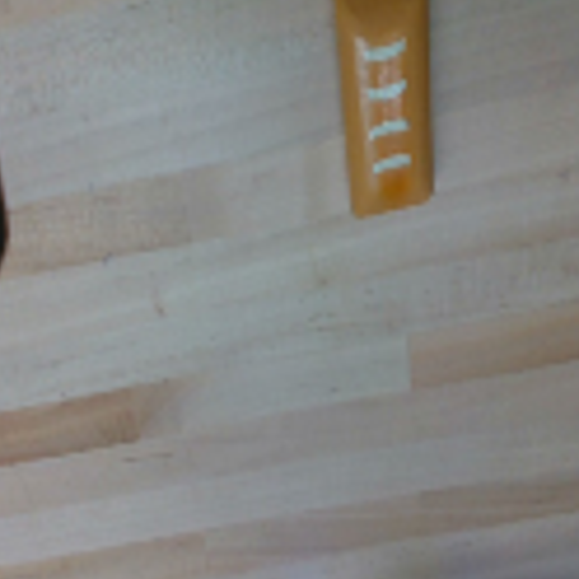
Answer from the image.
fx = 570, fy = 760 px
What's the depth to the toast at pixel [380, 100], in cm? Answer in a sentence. The toast at pixel [380, 100] sits 30.3 centimetres from the camera.
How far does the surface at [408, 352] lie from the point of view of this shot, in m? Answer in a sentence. From where the picture was taken, the surface at [408, 352] is about 0.395 metres away.
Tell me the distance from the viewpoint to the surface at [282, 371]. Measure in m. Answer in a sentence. The range from the camera to the surface at [282, 371] is 0.401 metres.
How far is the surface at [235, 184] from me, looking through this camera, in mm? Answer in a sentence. From the lens, the surface at [235, 184] is about 351 millimetres away.
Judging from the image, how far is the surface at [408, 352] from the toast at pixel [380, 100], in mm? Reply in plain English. Straight-line distance, the surface at [408, 352] to the toast at pixel [380, 100]: 145 millimetres.
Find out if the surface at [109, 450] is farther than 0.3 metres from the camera Yes.
